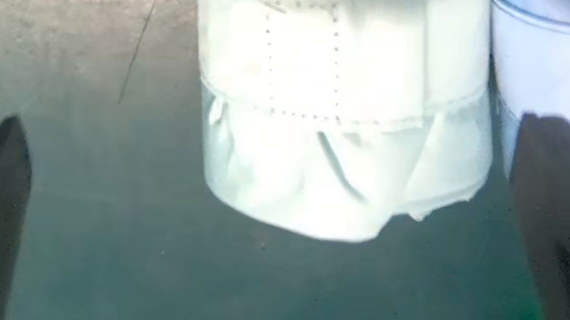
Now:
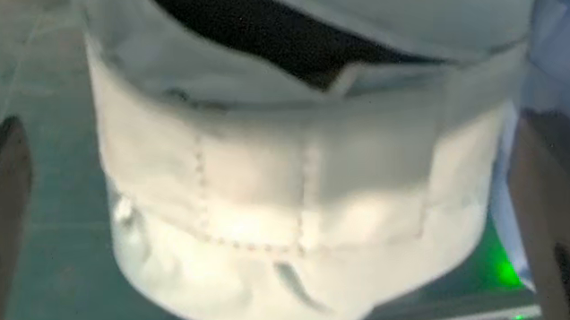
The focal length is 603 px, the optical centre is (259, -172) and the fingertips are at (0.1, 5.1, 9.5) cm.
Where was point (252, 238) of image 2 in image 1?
[303, 108]
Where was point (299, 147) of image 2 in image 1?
[332, 21]
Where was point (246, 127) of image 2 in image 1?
[298, 5]
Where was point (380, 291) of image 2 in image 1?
[402, 188]
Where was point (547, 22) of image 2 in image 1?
out of view
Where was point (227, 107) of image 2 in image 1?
out of view
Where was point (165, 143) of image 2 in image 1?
[245, 25]
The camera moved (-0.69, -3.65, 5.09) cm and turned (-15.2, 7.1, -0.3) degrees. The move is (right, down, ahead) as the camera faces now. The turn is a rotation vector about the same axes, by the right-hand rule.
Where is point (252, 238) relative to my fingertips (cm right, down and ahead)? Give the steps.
Same point in image 1: (303, 108)
Lens distortion: small
With the camera's turn undone = (303, 108) rotated by (15.2, -7.1, 0.3) degrees = (226, -69)
Shift in y = -69 - 238 = -307 px
Pixels from centre = -69 - (-172) = 103 px
Depth = (focal length · move down - pixels from centre · move ahead) / shift = (603 · (-3.65) - 103 · 5.09) / (-307) = (-2200.95 - 524.27) / (-307) = -2725.22 / (-307) = 8.9 cm
Right of the camera ≈ -0.1 cm
Down from the camera ≈ 5.6 cm
Offset = (right, down, depth) - fingertips = (-0.1, 5.6, 8.9) - (0.1, 5.1, 9.5) = (-0.2, 0.5, -0.6) cm
Is that point where the fingertips would close? yes
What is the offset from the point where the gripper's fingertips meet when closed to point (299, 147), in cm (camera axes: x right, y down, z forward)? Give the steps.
Same point in image 1: (332, 21)
Lens distortion: small
With the camera's turn undone = (332, 21) rotated by (15.2, -7.1, 0.3) degrees = (254, -146)
Shift in y = -146 - 147 = -293 px
Pixels from centre = -146 - (-172) = 26 px
Depth = (focal length · move down - pixels from centre · move ahead) / shift = (603 · (-3.65) - 26 · 5.09) / (-293) = (-2200.95 - 132.34) / (-293) = -2333.29 / (-293) = 8.0 cm
Right of the camera ≈ 0.5 cm
Down from the camera ≈ 3.9 cm
Offset = (right, down, depth) - fingertips = (0.5, 3.9, 8.0) - (0.1, 5.1, 9.5) = (0.4, -1.2, -1.5) cm
Is that point where the fingertips would close? maybe
